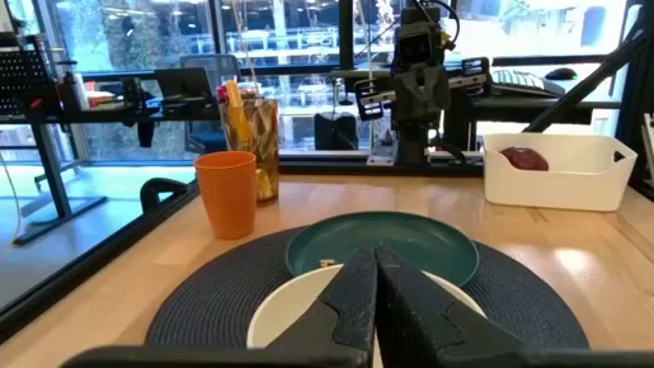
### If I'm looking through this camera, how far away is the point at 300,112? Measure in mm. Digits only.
3708

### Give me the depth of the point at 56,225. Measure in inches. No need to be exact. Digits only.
112

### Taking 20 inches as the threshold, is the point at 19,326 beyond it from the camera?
no

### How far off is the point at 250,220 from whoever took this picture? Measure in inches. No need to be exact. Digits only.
22

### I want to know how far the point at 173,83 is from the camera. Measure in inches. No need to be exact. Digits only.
94

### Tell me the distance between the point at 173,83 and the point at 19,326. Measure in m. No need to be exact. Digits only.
2.22

